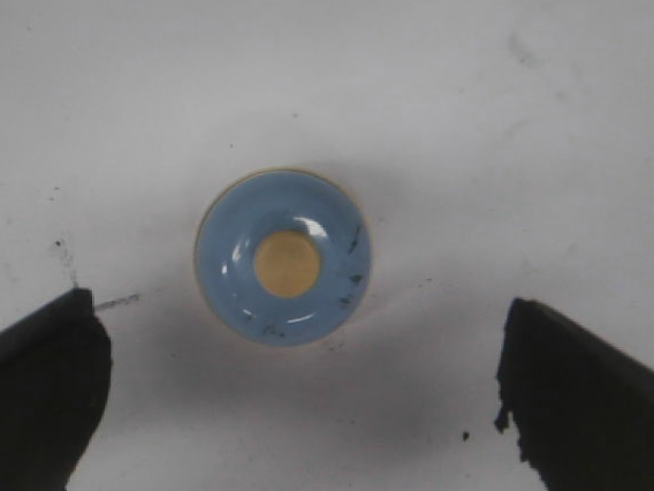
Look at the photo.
Query: Is point x=339, y=422 more than 0.15 meters from where the picture was taken?
A) Yes
B) No
Result: A)
Query: As seen in the photo, which lies farther from the camera: point x=77, y=435 or the bell at x=286, y=256?
A) point x=77, y=435
B) the bell at x=286, y=256
Result: B)
Query: Give an estimate of the distance between the bell at x=286, y=256 and point x=569, y=171.
A) 0.230 meters
B) 0.120 meters
C) 0.063 meters
D) 0.033 meters
Result: B)
Query: Quick sanity check: point x=20, y=120 more than 0.5 meters out from the camera?
A) No
B) Yes
Result: A)
Query: How much distance separates the camera from point x=569, y=171?
A) 0.218 meters
B) 0.401 meters
C) 0.119 meters
Result: A)
Query: Report the depth value at point x=347, y=181.
A) 1.090 meters
B) 0.629 meters
C) 0.363 meters
D) 0.210 meters
Result: D)
Query: Estimate depth: point x=81, y=473.
A) 0.019 meters
B) 0.200 meters
C) 0.042 meters
D) 0.092 meters
Result: B)
